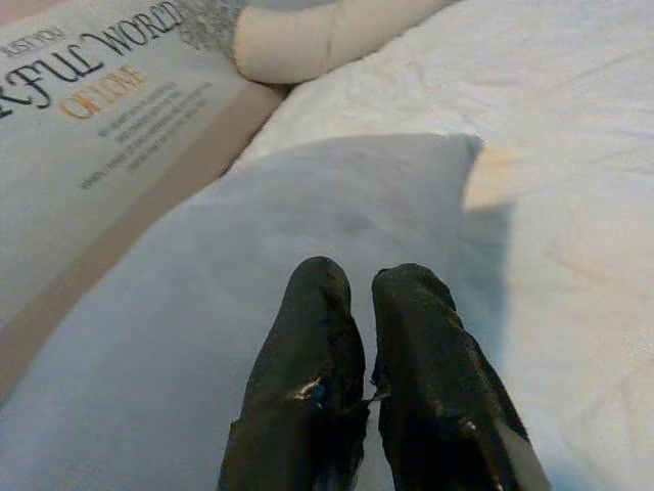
Is the spot at pixel 553,307 more distant from the camera than 10 cm? Yes.
From the camera, how far is the spot at pixel 16,130? 54.4 cm.
How far apart, point to point, are the spot at pixel 16,130 and the spot at pixel 266,147? 37.1 cm.
How far away does the spot at pixel 35,42 sit from the point where this was shot? 62.2 cm.
Camera-to-spot at pixel 17,114 range? 55.4 cm.
Depth check: is the spot at pixel 266,147 in front of the spot at pixel 338,57 from the camera's point of view? Yes.
